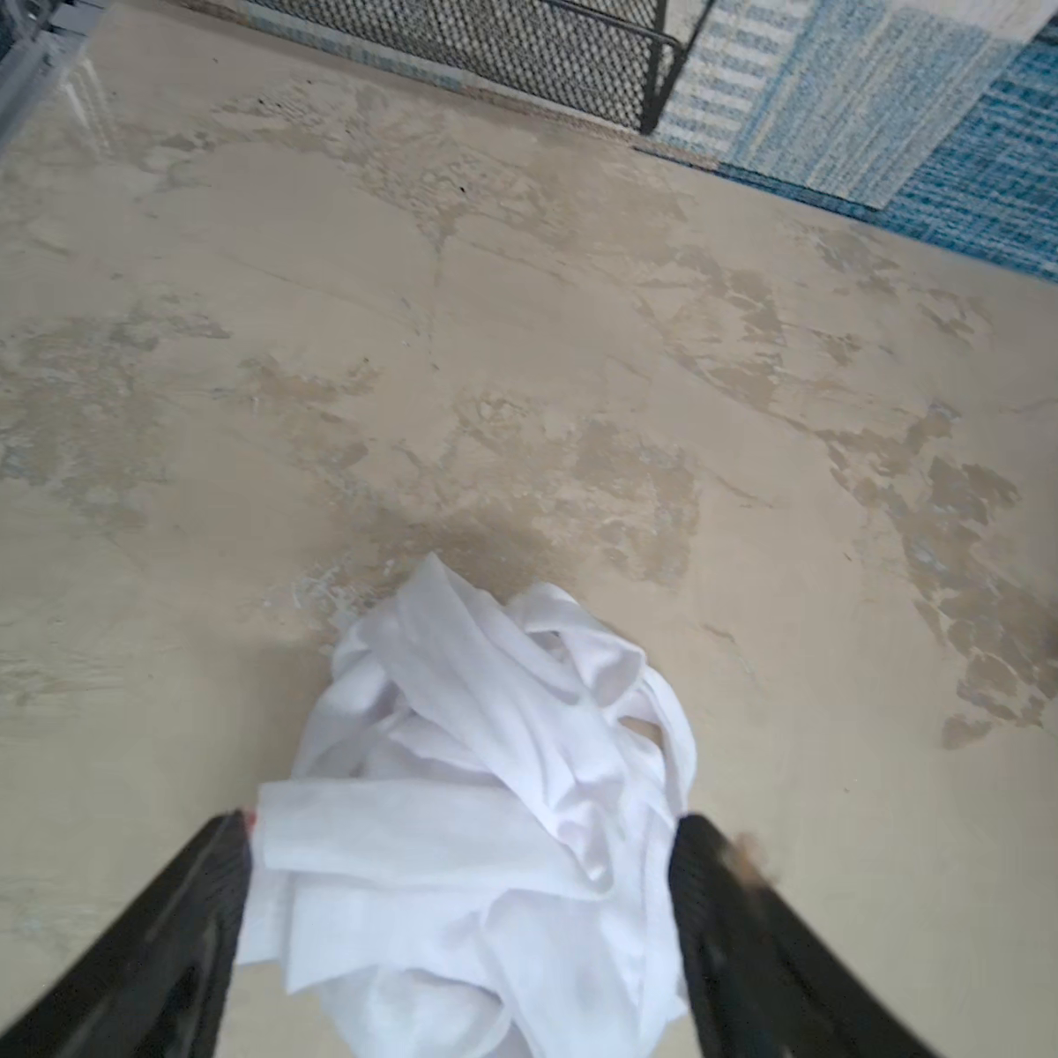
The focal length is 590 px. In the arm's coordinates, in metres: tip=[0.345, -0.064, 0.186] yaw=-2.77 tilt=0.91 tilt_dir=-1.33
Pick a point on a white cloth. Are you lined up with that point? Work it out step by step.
White cloth: at (464, 839)
Where the gripper would land if lowered vertically: (398, 831)
Error right in the image ≈ 0.020 m
Error up in the image ≈ -0.003 m
Image right, in the arm's axes = (cos(yaw), sin(yaw)) = (cos(-2.77), sin(-2.77)) = (-0.932, -0.363)
Image up, in the arm's axes = (-sin(yaw), cos(yaw)) = (0.363, -0.932)
Move = error right × image right + error up × image up = 0.020 × (-0.932, -0.363) + (-0.003) × (0.363, -0.932) = (-0.020, -0.004) m
New position = tip + move = (0.345, -0.064) + (-0.020, -0.004) = (0.325, -0.068) m
Length of the move = √((-0.020)² + (-0.004)²) = 0.02040 m
Lined up (within 0.02 m)? 0.02040 ≥ 0.02, so no
